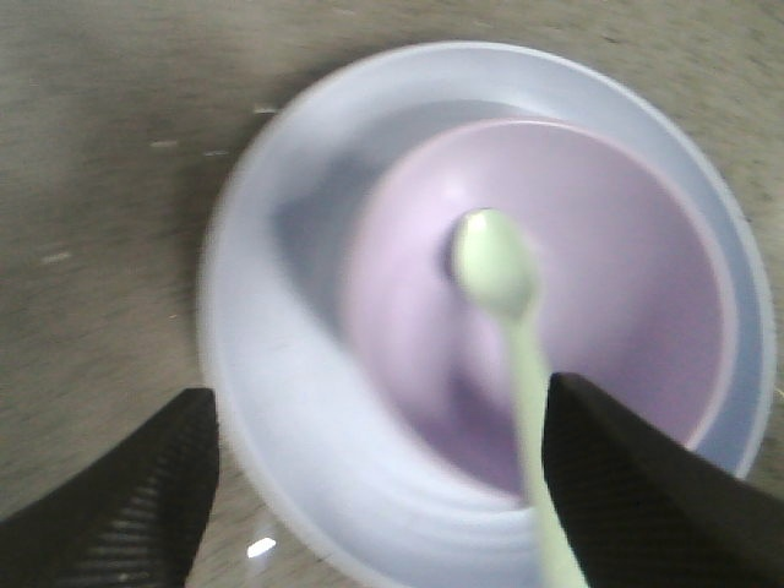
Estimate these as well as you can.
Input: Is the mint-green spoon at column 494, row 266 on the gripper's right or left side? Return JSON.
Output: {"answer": "right"}
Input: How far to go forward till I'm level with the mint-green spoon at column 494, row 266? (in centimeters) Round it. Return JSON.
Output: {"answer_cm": 12}
